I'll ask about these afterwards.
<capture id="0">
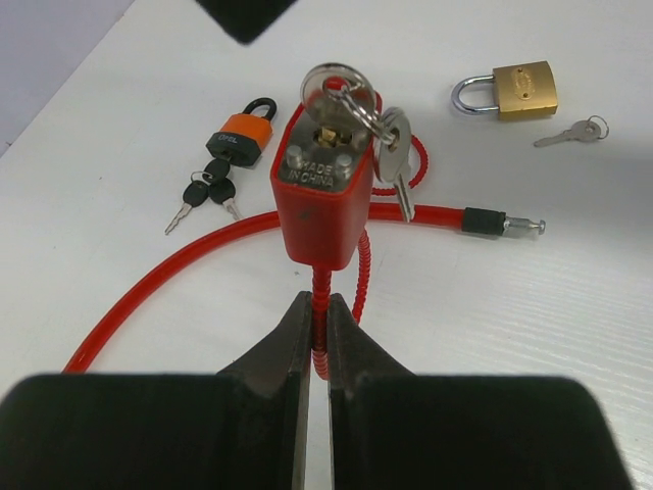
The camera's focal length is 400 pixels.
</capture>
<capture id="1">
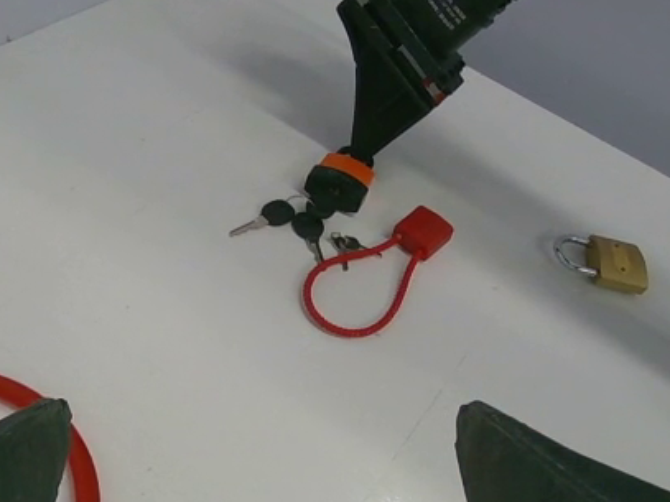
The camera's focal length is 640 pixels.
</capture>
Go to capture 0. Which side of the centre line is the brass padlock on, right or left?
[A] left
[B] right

B

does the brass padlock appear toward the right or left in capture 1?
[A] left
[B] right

B

